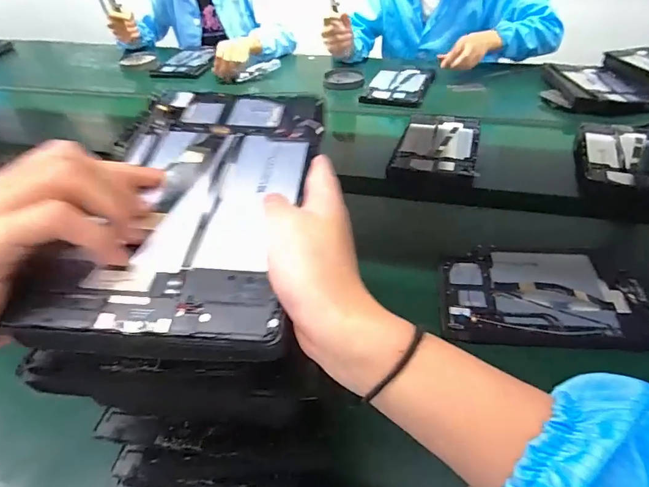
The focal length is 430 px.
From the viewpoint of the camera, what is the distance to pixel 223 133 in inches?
13.60

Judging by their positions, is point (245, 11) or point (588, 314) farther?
point (245, 11)

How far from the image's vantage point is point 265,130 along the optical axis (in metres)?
0.34

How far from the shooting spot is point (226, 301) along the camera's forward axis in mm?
238

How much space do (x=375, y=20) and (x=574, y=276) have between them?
1.21 metres

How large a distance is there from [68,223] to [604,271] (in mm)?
577

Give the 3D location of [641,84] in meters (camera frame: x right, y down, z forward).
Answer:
(0.810, -0.405, 1.039)

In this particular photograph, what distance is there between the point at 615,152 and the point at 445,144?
325 mm

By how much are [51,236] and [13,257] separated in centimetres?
2.2

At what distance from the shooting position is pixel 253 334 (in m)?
0.22

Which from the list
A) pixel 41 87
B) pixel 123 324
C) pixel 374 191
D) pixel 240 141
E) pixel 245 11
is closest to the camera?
pixel 123 324

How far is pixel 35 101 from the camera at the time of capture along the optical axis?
1.92 m

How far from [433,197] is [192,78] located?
972mm

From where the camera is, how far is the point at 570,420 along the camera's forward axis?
0.606 ft

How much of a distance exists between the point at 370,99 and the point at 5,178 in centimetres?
96.0

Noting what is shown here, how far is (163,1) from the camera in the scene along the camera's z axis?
166.5cm

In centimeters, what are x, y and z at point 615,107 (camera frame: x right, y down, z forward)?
(69.6, -32.4, 97.8)

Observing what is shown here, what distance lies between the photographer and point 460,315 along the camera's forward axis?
50.4 centimetres

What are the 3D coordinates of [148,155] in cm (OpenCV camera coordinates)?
(-13.0, -6.5, 33.1)

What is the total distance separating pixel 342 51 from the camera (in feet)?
3.94

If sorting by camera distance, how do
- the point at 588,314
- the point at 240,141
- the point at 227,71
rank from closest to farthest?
the point at 240,141
the point at 588,314
the point at 227,71

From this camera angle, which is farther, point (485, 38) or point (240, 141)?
point (485, 38)

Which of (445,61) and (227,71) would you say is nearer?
(445,61)
